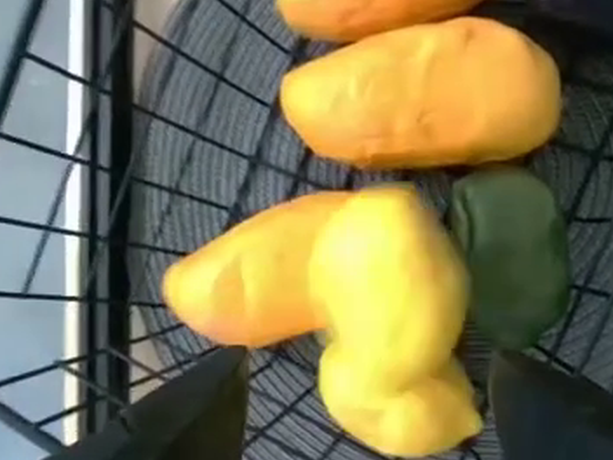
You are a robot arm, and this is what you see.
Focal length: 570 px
lateral move to align with the lemon at x=389, y=314: Right by 0.01 metres
the lemon at x=389, y=314 ahead of fingertips along the gripper's pointing direction: 0.07 metres
